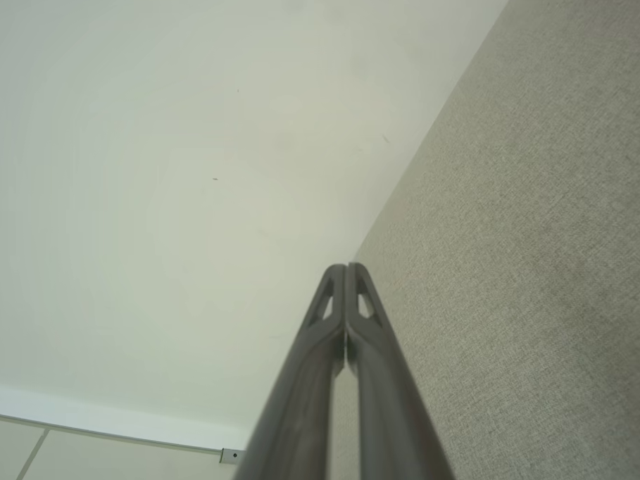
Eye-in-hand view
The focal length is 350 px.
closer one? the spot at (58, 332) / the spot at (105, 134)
the spot at (105, 134)
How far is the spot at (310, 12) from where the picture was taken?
48.5 centimeters
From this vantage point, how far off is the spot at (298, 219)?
66.0 centimeters
